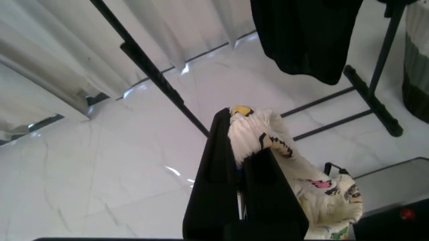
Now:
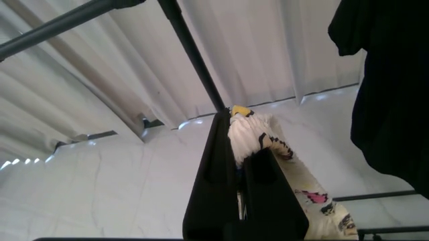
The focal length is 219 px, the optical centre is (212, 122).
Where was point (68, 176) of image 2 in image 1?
[14, 173]
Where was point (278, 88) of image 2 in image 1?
[210, 36]
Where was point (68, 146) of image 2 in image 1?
[9, 144]
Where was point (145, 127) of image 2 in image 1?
[89, 104]
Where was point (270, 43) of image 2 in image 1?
out of view
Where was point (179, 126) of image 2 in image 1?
[124, 95]
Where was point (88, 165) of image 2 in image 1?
[35, 156]
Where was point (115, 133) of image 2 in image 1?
[61, 117]
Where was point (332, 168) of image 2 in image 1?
[267, 96]
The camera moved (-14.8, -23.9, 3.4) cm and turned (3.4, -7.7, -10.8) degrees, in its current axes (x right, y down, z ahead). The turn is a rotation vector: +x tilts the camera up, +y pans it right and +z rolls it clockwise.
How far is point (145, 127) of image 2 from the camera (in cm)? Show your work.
Match in image 1: (89, 104)
Lens distortion: small
Without the rotation = (89, 104) rotated by (-3.4, 7.7, 10.8) degrees = (129, 99)
Parallax in y = 99 - 127 = -28 px
Pixels from centre = 99 - 122 = -23 px
Depth = (focal length * move down - pixels from centre * move ahead) / parallax = (219 * (-23.9) - (-23) * 3.4) / (-28) = (-5234.1 - (-78.2)) / (-28) = -5155.9 / (-28) = 184.1 cm
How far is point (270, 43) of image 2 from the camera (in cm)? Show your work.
Match in image 1: out of view, so can't triangulate
Estimated depth ~ 116.3 cm
